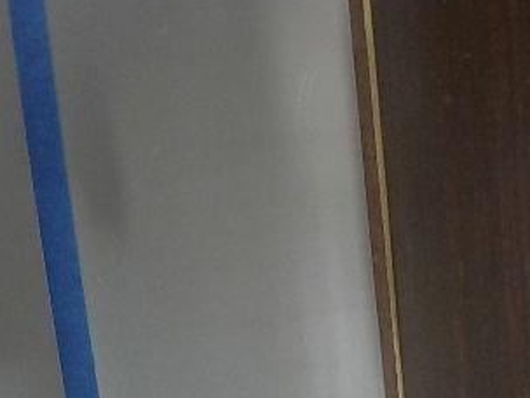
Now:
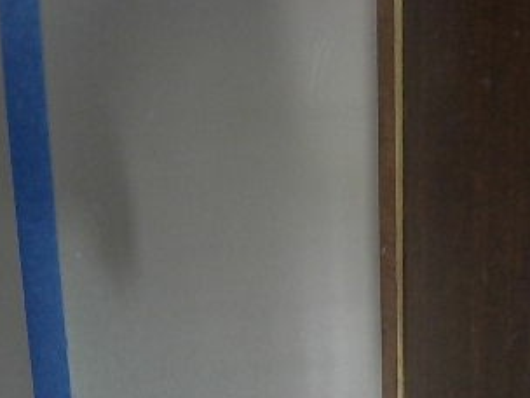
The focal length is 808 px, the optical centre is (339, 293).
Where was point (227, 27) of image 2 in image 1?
[218, 68]
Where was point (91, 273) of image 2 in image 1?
[111, 295]
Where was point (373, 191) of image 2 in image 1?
[362, 205]
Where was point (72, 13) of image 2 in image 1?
[81, 67]
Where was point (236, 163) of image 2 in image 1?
[234, 188]
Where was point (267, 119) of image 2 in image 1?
[260, 147]
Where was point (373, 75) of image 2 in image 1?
[354, 101]
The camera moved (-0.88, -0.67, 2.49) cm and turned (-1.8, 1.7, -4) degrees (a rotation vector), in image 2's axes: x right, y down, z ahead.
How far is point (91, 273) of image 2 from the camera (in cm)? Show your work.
In image 1: (111, 295)
Lens distortion: small
Without the rotation = (111, 295) rotated by (1.8, -1.7, 4) degrees = (86, 253)
Disparity in y = 253 - 273 = -20 px
Pixels from centre = 253 - 293 = -40 px
Depth = (focal length * move down - pixels from centre * move ahead) / disparity = (808 * (-0.67) - (-40) * 2.49) / (-20) = (-541.36 - (-99.6)) / (-20) = -441.76 / (-20) = 22.1 cm
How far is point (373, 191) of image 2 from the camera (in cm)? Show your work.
In image 1: (362, 205)
Lens distortion: small
Without the rotation = (362, 205) rotated by (1.8, -1.7, 4) degrees = (345, 180)
Disparity in x = 345 - 373 = -28 px
Pixels from centre = 345 - 339 = 6 px
Depth = (focal length * move right - pixels from centre * move ahead) / disparity = (808 * (-0.88) - 6 * 2.49) / (-28) = (-711.04 - 14.94) / (-28) = -725.98 / (-28) = 25.9 cm
